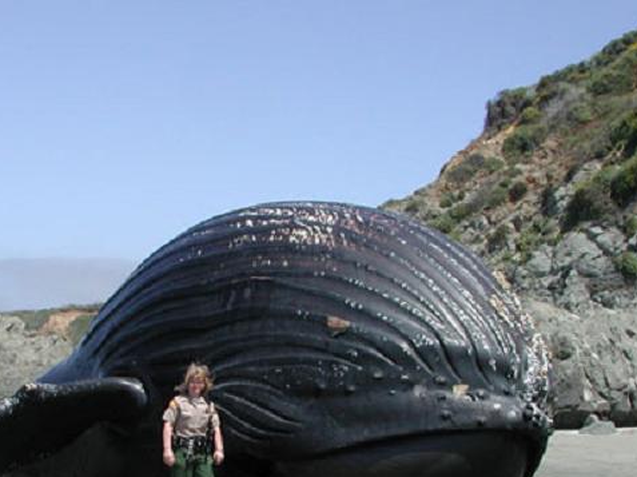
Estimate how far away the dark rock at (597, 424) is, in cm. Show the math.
Endpoints: (578, 430), (616, 429)
Physical size ≈ 39.1 cm
Apparent size = √((616 - 578)² + (430 - 429)²) = 38 px
Focal length ≈ 1200 px
Distance from the camera = focal length × physical size / apparent size = 1200 × 39.1 / 38 = 1234.7 cm
